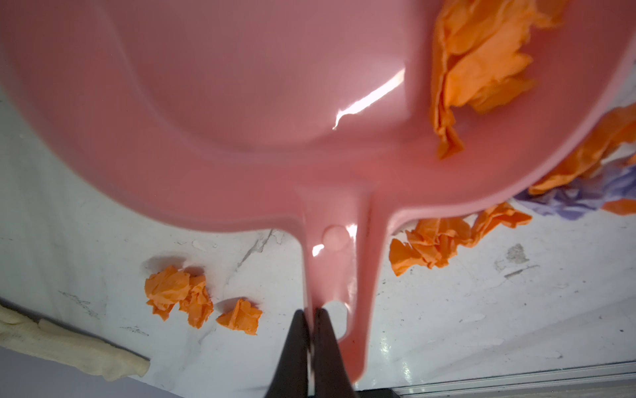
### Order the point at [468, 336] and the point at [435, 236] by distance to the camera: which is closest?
point at [435, 236]

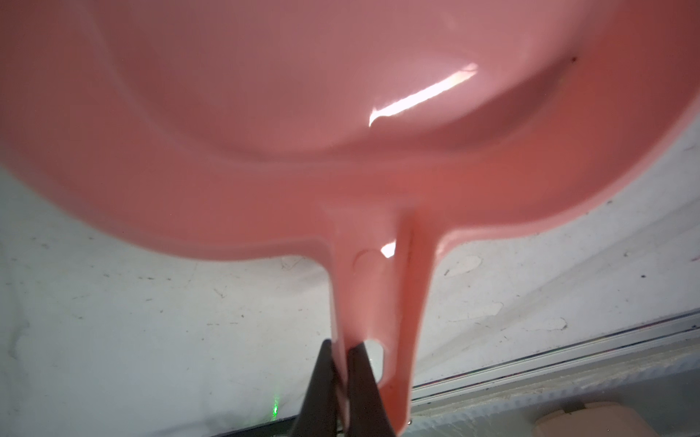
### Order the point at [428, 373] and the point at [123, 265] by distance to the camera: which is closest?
point at [123, 265]

